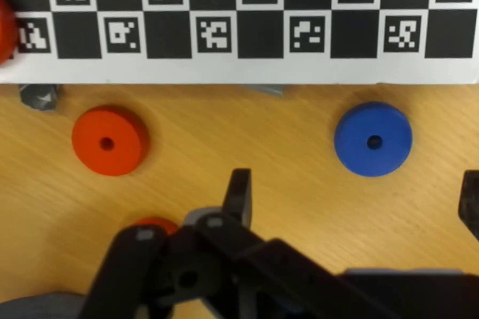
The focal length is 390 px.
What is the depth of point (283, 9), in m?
0.16
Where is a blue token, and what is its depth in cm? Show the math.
Pixel: (362, 148)
Endpoints: (334, 139), (412, 139)
Size in the image = 412 - 334 = 78 px
Actual size ≈ 3.8 cm
Distance from the camera = focal length · actual size / size in the image = 390 · 3.8 / 78 = 19.0 cm
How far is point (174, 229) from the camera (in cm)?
21.8
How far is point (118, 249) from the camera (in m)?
0.10
